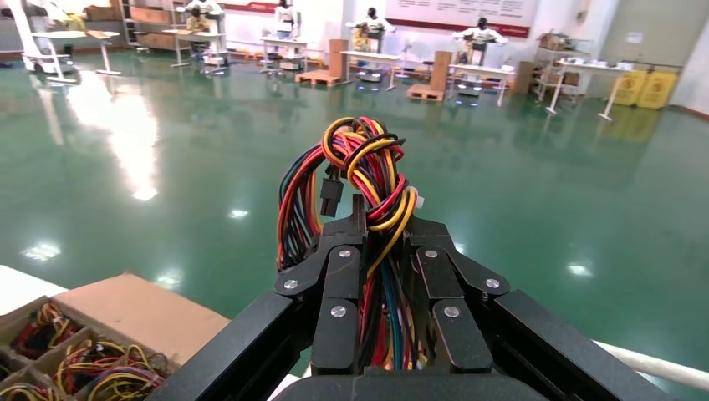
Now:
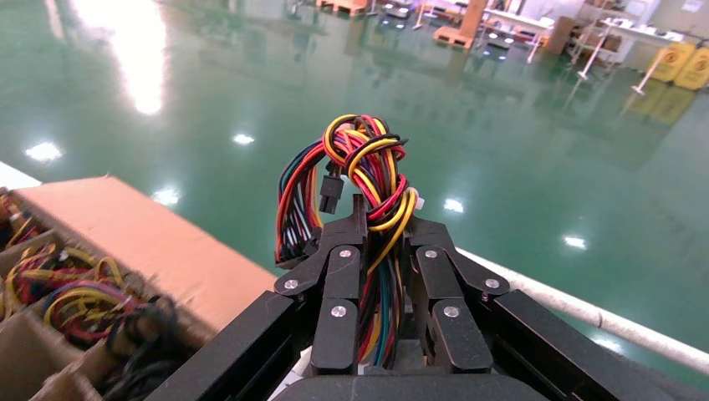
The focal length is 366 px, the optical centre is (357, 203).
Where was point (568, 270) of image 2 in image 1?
[569, 298]
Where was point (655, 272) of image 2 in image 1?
[655, 288]
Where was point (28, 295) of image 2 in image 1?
[73, 386]
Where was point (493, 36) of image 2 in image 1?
[462, 86]
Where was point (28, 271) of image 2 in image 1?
[72, 365]
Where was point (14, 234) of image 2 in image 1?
[55, 335]
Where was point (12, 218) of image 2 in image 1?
[55, 321]
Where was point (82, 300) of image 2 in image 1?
[115, 384]
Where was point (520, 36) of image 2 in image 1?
[487, 82]
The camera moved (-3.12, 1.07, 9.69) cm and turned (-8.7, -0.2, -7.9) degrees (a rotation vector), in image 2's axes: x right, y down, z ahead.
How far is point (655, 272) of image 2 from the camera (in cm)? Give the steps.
Match in image 1: (655, 288)
Lens distortion: small
Without the rotation = (655, 288) rotated by (8.7, 0.2, 7.9) degrees = (637, 270)
Shift in x = 637 - 655 = -18 px
Pixels from centre = 637 - 357 = 280 px
Depth = (focal length * move right - pixels from centre * move ahead) / shift = (366 * (-3.12) - 280 * 9.69) / (-18) = (-1141.92 - 2713.2) / (-18) = -3855.12 / (-18) = 214.2 cm
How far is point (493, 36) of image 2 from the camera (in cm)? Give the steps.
Match in image 1: (462, 86)
Lens distortion: small
Without the rotation = (462, 86) rotated by (8.7, 0.2, 7.9) degrees = (490, 38)
Shift in x = 490 - 493 = -3 px, too small to triangulate
Depth ≈ 615.3 cm
